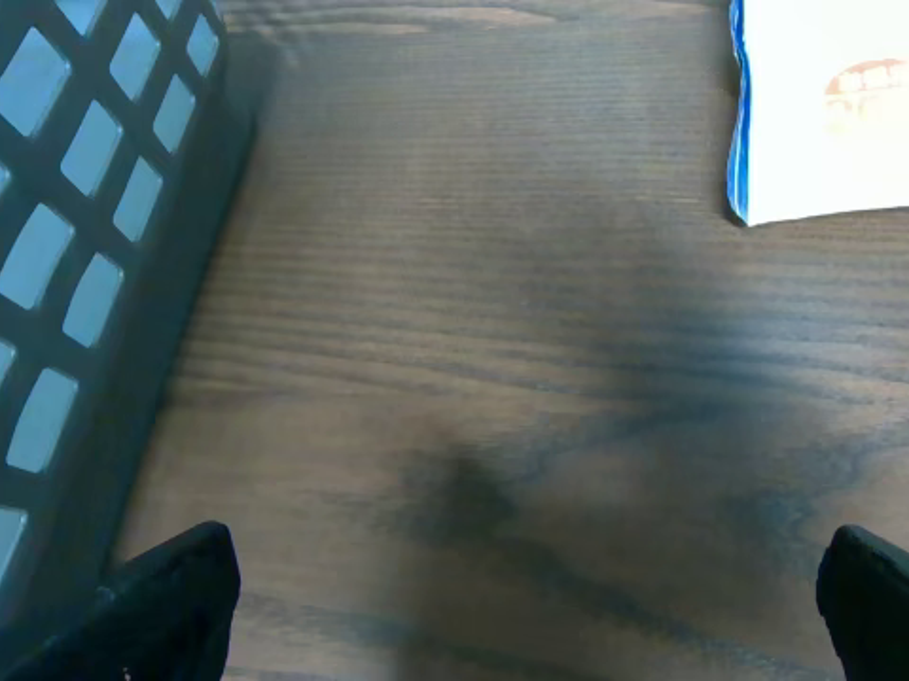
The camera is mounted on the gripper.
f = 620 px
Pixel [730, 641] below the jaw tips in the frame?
yes
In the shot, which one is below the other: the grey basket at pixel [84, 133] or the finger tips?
the finger tips
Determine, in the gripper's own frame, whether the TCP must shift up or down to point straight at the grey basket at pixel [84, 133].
up
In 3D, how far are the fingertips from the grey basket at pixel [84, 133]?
about 16.1 cm
